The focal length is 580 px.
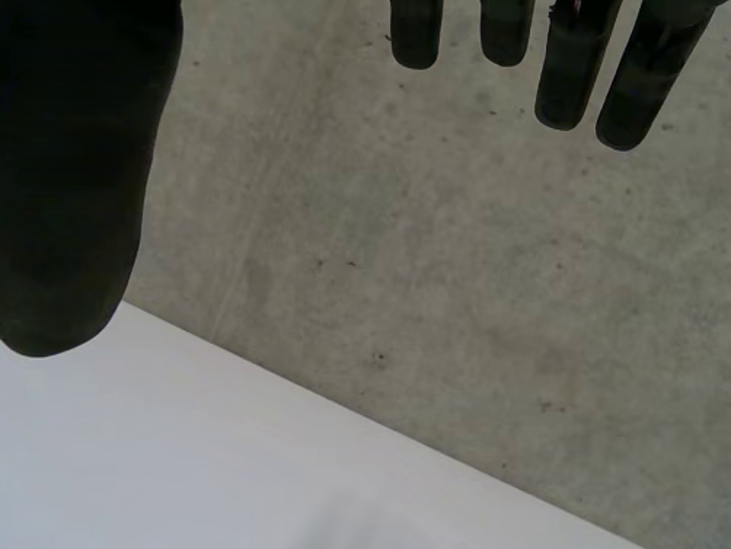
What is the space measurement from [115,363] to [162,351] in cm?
6.9

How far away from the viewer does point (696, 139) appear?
0.590m

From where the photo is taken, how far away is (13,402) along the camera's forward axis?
47.5cm

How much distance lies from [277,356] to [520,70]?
0.443m

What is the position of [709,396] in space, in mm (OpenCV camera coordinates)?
(383, 136, 618)

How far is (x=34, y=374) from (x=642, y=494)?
64.9 centimetres

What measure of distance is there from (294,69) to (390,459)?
1.515ft

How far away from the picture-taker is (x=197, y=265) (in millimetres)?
736

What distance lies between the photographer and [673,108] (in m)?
0.590

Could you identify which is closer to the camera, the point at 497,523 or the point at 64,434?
the point at 64,434

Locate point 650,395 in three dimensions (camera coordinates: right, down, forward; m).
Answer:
(0.321, 0.137, 0.632)

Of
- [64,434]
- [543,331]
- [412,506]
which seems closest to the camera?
[64,434]

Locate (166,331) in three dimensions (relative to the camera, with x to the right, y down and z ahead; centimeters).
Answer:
(-24.6, 7.0, 72.4)

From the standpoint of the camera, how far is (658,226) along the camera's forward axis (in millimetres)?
609

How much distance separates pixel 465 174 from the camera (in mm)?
649

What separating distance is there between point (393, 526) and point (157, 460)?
21.0 centimetres

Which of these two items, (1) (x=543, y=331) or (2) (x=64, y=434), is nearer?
(2) (x=64, y=434)

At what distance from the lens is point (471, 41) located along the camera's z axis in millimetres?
629

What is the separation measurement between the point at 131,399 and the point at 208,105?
363 mm

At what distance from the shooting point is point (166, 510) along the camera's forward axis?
42.5cm

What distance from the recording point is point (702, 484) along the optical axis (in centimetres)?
63.0

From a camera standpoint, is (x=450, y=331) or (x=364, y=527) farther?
(x=450, y=331)

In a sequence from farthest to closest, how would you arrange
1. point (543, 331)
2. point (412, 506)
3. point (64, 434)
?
point (543, 331) > point (412, 506) > point (64, 434)
